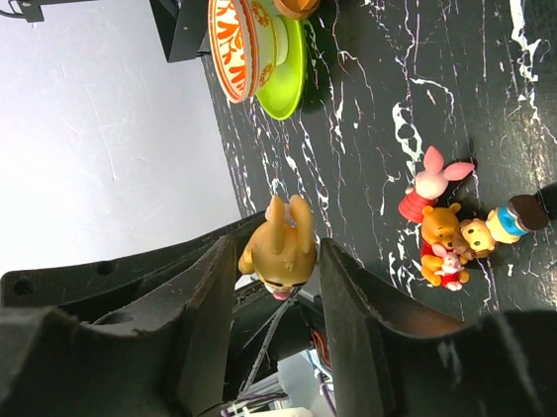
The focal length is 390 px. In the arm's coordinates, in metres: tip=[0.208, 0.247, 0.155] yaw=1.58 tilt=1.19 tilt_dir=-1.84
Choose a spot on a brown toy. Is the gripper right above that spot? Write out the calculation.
Brown toy: pixel (281, 252)
Where the gripper would land: (535, 170)
Error right in the image ≈ 0.014 m (as if seen from straight overhead; perspective puts the point's pixel left of the landing spot)
Error up in the image ≈ 0.010 m (as if seen from straight overhead; perspective puts the point's pixel below the landing spot)
Image right, in the arm's axes = (cos(yaw), sin(yaw)) = (cos(1.58), sin(1.58)) = (-0.009, 1.000)
Image up, in the arm's axes = (-sin(yaw), cos(yaw)) = (-1.000, -0.009)
Move = error right · image right + error up · image up = 0.014 · (-0.009, 1.000) + 0.010 · (-1.000, -0.009) = (-0.010, 0.014) m
Target = tip + move = (0.208, 0.247) + (-0.010, 0.014) = (0.198, 0.261) m
Length of the move = √((-0.010)² + 0.014²) = 0.017 m
Lined up (within 0.02 m)? 0.017 < 0.02, so yes
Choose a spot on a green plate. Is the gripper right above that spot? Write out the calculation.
Green plate: pixel (279, 96)
Where the gripper would land: (535, 170)
Error right in the image ≈ -0.285 m
Error up in the image ≈ -0.057 m (as if seen from straight overhead; perspective puts the point's pixel above the landing spot)
Image right, in the arm's axes = (cos(yaw), sin(yaw)) = (cos(1.58), sin(1.58)) = (-0.009, 1.000)
Image up, in the arm's axes = (-sin(yaw), cos(yaw)) = (-1.000, -0.009)
Move = error right · image right + error up · image up = -0.285 · (-0.009, 1.000) + (-0.057) · (-1.000, -0.009) = (0.060, -0.284) m
Target = tip + move = (0.208, 0.247) + (0.060, -0.284) = (0.268, -0.037) m
Length of the move = √(0.060² + (-0.284)²) = 0.290 m
Lined up (within 0.02 m)? 0.290 ≥ 0.02, so no
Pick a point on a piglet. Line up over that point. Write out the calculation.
Piglet: pixel (430, 181)
Where the gripper would land: (535, 170)
Error right in the image ≈ -0.047 m
Error up in the image ≈ -0.031 m
Image right, in the arm's axes = (cos(yaw), sin(yaw)) = (cos(1.58), sin(1.58)) = (-0.009, 1.000)
Image up, in the arm's axes = (-sin(yaw), cos(yaw)) = (-1.000, -0.009)
Move = error right · image right + error up · image up = -0.047 · (-0.009, 1.000) + (-0.031) · (-1.000, -0.009) = (0.031, -0.047) m
Target = tip + move = (0.208, 0.247) + (0.031, -0.047) = (0.239, 0.200) m
Length of the move = √(0.031² + (-0.047)²) = 0.056 m
Lined up already (within 0.02 m)? 0.056 ≥ 0.02, so no
